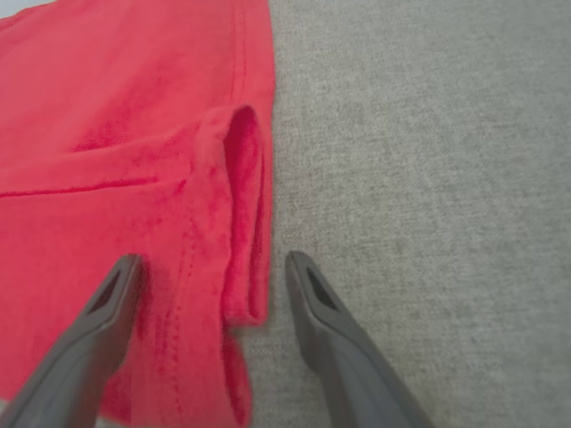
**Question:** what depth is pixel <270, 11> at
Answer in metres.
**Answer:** Somewhere near 0.185 metres.

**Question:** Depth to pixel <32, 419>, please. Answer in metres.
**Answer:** Depth: 0.052 metres.

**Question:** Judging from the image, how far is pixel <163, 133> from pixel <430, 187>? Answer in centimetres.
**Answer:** Close to 8.8 centimetres.

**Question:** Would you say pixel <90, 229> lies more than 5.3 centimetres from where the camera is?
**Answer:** yes

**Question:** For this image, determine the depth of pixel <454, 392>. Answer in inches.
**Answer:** That's 3.2 inches.

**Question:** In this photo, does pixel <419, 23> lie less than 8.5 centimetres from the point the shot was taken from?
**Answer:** no

